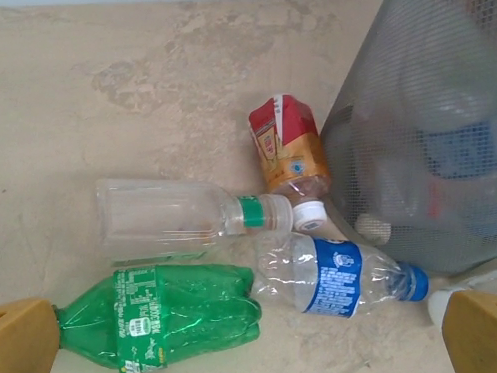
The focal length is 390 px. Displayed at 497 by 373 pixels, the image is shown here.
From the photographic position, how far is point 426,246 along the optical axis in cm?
33.3

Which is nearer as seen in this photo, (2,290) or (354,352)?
(2,290)

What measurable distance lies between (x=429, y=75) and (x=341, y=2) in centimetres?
45.1

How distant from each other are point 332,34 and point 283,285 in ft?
1.376

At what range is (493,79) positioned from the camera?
21.0cm

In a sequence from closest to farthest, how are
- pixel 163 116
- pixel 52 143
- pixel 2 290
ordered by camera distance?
pixel 2 290
pixel 52 143
pixel 163 116

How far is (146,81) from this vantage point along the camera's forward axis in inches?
17.09

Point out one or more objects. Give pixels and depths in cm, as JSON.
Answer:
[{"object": "bin", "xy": [407, 82], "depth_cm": 26.7}]

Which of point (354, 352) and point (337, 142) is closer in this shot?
point (354, 352)

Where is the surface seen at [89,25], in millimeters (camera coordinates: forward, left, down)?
(462, 194, -197)

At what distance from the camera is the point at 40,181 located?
33.9cm

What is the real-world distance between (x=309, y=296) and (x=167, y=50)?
1.099 feet

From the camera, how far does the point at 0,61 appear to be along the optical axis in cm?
40.1

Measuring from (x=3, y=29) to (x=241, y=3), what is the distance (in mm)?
315

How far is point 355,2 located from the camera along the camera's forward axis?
0.643 m

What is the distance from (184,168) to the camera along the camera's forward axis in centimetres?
38.2

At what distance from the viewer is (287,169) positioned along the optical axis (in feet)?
1.136

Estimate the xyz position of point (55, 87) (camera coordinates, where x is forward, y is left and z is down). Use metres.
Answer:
(0.399, 0.202, -0.104)
